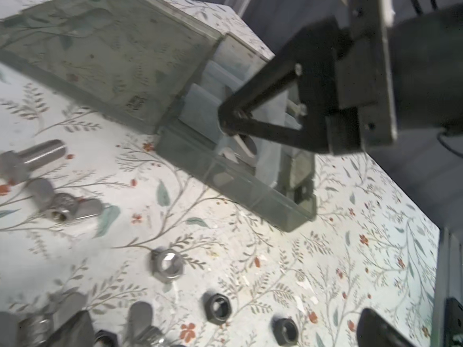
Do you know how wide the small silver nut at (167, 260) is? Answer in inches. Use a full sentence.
The physical width of the small silver nut at (167, 260) comes out to 1 inch.
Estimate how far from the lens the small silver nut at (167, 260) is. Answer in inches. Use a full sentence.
The distance between the lens and the small silver nut at (167, 260) is 9 inches.
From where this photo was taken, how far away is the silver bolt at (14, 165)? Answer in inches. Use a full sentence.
In this image, the depth of the silver bolt at (14, 165) is roughly 8 inches.
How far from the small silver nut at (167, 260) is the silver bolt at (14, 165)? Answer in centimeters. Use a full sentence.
Between the silver bolt at (14, 165) and the small silver nut at (167, 260), the distance is 14 centimeters.
